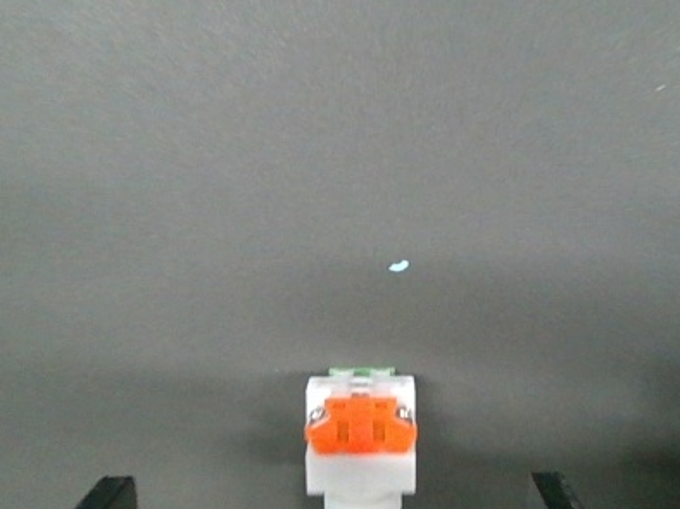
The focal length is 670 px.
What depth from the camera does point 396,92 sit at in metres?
0.223

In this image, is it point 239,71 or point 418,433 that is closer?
point 239,71

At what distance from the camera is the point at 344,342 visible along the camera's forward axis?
240 millimetres

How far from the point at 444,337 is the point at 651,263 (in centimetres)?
7.8

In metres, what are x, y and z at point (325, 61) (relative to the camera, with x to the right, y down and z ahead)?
(-0.005, -0.064, 0.223)

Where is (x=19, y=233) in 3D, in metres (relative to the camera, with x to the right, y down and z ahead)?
(-0.111, -0.007, 0.239)

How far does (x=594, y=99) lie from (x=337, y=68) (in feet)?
0.284

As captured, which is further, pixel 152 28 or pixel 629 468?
pixel 629 468

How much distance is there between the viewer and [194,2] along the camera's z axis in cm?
22.1

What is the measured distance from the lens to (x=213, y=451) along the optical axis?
251mm

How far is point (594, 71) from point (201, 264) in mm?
149

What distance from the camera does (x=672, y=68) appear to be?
217mm

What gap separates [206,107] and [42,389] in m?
0.120

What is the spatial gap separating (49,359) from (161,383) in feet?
0.135

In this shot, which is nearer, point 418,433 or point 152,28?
point 152,28

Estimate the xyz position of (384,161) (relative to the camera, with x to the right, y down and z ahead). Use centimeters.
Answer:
(1.5, -3.2, 22.8)

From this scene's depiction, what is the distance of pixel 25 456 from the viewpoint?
0.255 m

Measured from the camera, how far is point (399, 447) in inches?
8.52

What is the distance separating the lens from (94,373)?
0.811ft

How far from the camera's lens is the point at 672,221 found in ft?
0.742

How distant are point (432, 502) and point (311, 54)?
16.9cm
